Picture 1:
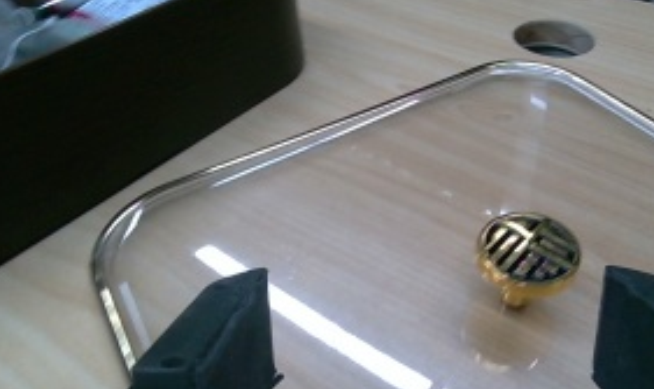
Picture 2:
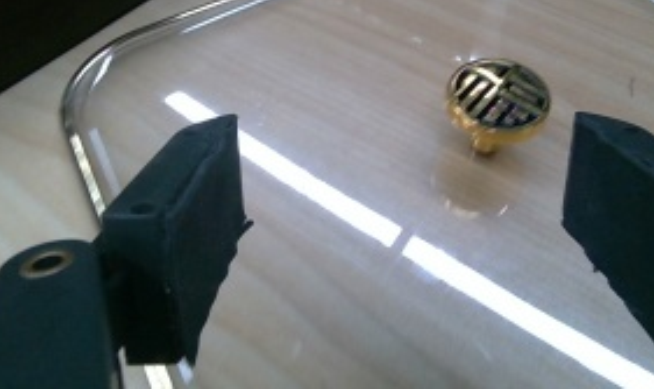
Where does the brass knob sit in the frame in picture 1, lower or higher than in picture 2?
lower
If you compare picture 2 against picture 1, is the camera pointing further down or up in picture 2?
down
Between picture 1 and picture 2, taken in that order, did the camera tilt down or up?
down
